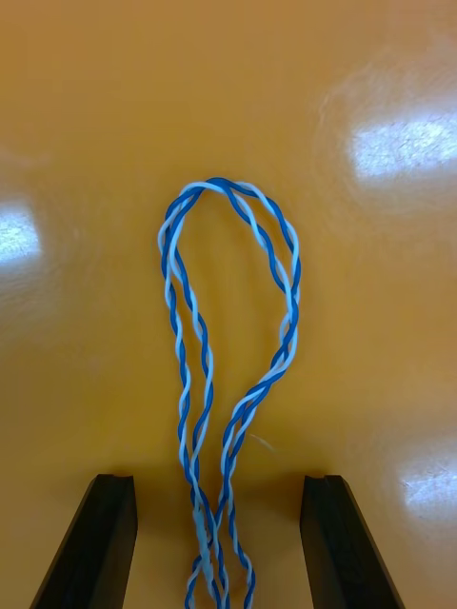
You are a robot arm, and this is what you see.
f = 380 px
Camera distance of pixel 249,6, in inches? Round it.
3 in
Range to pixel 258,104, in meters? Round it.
0.09 m
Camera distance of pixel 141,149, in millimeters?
88 mm
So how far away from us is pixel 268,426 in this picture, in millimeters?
102 mm
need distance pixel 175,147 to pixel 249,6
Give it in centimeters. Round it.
3 cm
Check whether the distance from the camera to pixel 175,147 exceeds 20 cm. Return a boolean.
false
